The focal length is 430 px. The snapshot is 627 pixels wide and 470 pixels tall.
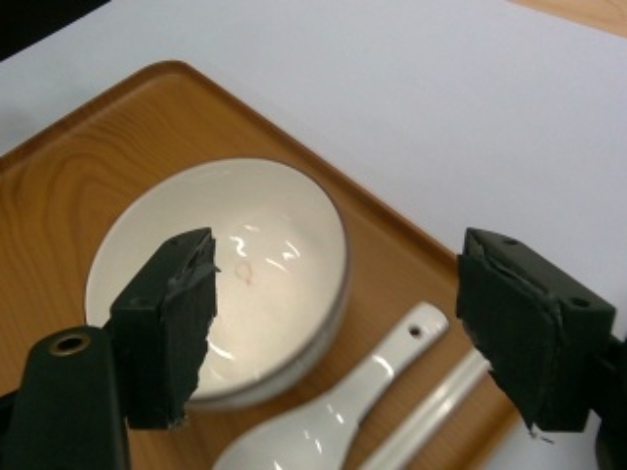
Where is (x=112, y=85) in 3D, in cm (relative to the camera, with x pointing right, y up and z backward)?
(-18.7, 14.0, -39.0)

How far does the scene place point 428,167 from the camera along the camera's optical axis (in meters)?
0.274

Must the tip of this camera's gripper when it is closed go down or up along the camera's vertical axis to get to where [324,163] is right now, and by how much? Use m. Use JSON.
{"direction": "up", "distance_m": 0.052}

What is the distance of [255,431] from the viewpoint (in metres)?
0.186

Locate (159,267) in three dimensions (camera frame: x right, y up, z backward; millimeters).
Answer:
(-30, -6, -82)

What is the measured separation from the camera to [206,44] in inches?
15.71

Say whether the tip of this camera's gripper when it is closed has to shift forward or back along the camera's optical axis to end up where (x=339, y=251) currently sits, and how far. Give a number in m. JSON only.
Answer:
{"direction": "forward", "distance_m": 0.063}

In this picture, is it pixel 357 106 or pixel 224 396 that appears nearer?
pixel 224 396

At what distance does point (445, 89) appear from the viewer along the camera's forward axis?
310 millimetres

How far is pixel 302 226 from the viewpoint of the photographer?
0.681 feet

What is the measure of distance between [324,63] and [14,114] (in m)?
0.297

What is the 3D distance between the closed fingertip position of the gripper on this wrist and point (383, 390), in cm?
11.3

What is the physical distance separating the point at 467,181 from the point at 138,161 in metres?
0.234

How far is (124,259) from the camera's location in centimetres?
19.7

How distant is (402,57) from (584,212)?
7.09 inches

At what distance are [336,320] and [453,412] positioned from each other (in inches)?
2.98

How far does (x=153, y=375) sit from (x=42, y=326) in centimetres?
23.0

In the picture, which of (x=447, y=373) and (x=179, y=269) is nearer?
(x=179, y=269)

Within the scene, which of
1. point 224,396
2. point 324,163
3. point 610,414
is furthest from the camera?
point 324,163

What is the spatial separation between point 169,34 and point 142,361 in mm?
431

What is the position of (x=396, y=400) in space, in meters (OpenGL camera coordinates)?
(0.038, -0.076, -0.197)

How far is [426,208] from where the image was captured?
257 mm

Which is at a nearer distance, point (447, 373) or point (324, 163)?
point (447, 373)

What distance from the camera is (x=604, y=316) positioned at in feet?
0.220

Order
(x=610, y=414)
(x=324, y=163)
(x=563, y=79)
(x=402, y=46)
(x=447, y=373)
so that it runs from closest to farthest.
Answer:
(x=610, y=414)
(x=447, y=373)
(x=324, y=163)
(x=563, y=79)
(x=402, y=46)

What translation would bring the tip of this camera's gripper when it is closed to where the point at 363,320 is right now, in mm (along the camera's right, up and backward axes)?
(20, -38, -108)

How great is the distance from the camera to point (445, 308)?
21.7 centimetres
